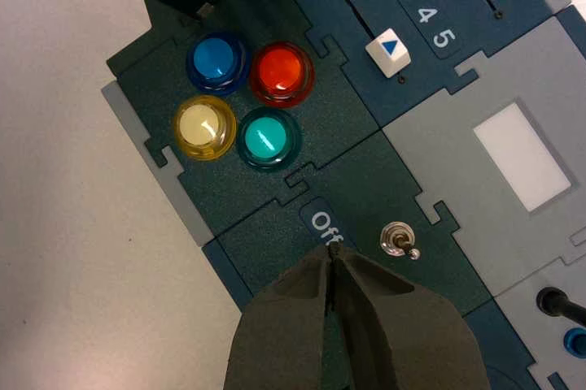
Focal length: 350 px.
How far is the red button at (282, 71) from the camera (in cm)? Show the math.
Physical size ≈ 3.1 cm
Endpoints: (276, 106), (289, 42)
Size in pixels = √((289 - 276)² + (106 - 42)²) = 65 px
Distance = focal length × physical size / size in pixels = 350 × 3.1 / 65 = 16.7 cm
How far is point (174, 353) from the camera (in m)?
0.262
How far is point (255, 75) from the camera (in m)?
0.167
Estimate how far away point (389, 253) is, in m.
0.169
